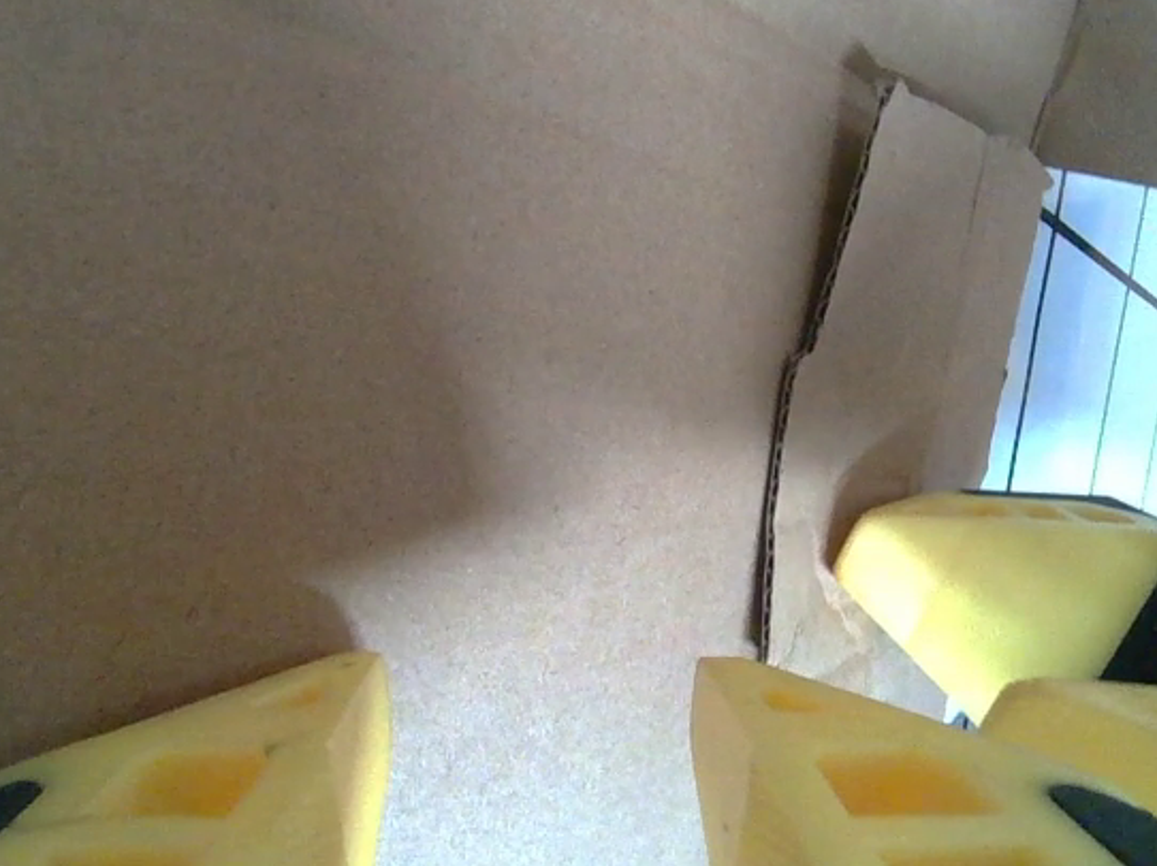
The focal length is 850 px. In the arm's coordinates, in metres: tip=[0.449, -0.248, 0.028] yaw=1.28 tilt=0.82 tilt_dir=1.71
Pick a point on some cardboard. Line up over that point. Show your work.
Cardboard: pixel (346, 250)
Where the gripper would land: (440, 645)
Error right in the picture ≈ -0.013 m
Error up in the picture ≈ 0.049 m
Picture right, in the arm's axes = (cos(yaw), sin(yaw)) = (cos(1.28), sin(1.28)) = (0.287, 0.958)
Picture up, in the arm's axes = (-sin(yaw), cos(yaw)) = (-0.958, 0.287)
Move = error right × picture right + error up × picture up = -0.013 × (0.287, 0.958) + 0.049 × (-0.958, 0.287) = (-0.051, 0.002) m
Target = tip + move = (0.449, -0.248) + (-0.051, 0.002) = (0.398, -0.246) m
Length of the move = √((-0.051)² + 0.002²) = 0.051 m
Lined up already (within 0.02 m)? 0.051 ≥ 0.02, so no
